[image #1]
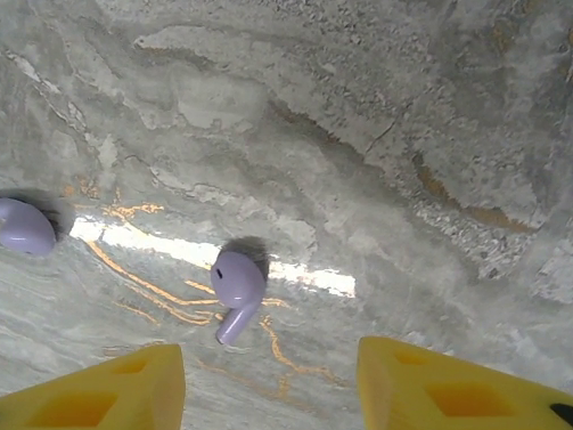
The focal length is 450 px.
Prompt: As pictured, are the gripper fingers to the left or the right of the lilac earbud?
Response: Right.

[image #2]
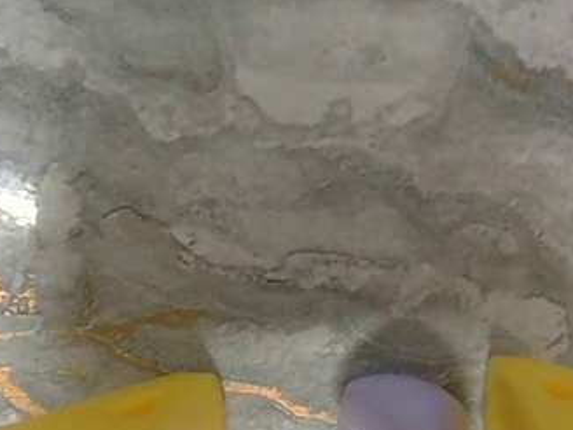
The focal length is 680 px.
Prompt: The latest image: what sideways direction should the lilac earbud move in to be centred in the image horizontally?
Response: Left.

